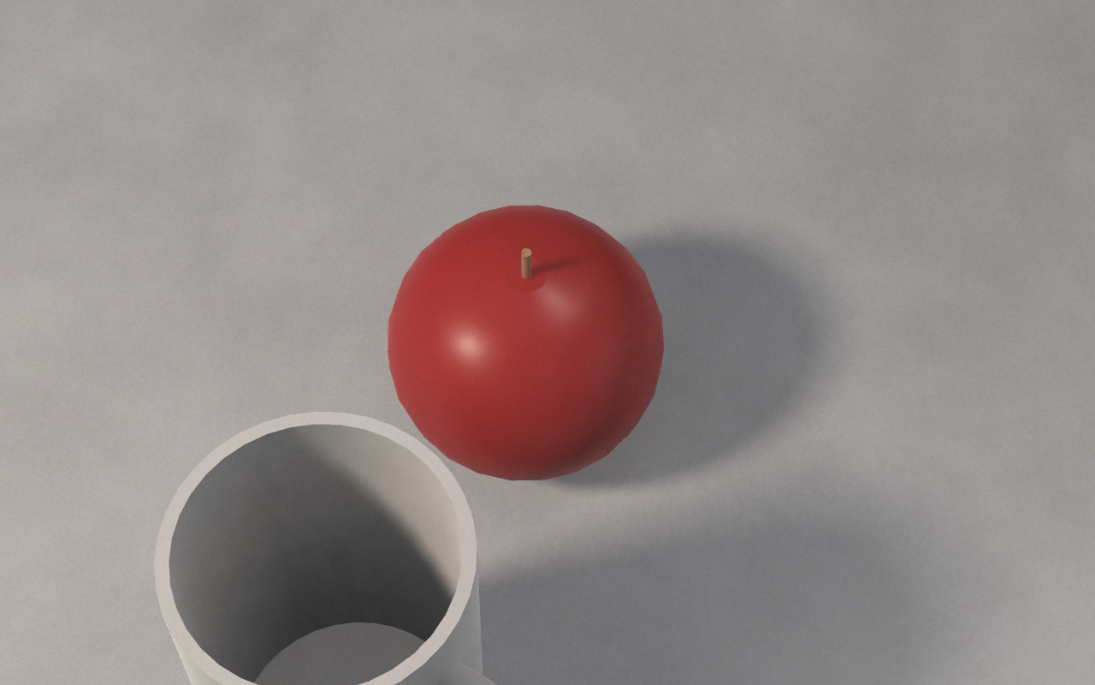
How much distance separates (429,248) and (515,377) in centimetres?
4.7

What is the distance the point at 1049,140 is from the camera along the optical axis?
0.587m

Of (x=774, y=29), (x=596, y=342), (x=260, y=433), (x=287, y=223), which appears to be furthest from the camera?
(x=774, y=29)

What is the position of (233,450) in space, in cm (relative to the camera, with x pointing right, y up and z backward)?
(-6.6, -2.3, -40.0)

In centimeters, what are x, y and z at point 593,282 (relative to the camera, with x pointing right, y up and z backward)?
(1.2, 1.5, -48.1)

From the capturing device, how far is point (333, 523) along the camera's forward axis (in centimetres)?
44.6

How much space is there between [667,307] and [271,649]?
6.02 inches

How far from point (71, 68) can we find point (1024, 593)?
1.074ft

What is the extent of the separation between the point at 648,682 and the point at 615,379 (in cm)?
8.1

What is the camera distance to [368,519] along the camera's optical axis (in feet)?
1.452

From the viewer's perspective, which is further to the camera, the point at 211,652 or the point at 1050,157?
the point at 1050,157

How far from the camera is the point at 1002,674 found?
0.498m

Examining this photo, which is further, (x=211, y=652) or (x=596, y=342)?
(x=596, y=342)

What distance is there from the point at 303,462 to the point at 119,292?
159mm

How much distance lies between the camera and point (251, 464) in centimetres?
40.9

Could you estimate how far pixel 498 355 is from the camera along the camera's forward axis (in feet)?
1.552

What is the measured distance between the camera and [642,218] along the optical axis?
57.0 cm

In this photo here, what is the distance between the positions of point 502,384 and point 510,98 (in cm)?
14.6

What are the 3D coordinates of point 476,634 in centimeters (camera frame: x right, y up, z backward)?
(-1.5, -6.3, -41.1)

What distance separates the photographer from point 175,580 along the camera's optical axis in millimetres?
395

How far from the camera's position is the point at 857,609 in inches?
19.97

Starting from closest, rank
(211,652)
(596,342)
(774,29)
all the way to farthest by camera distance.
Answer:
(211,652) → (596,342) → (774,29)

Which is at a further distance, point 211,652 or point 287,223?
point 287,223
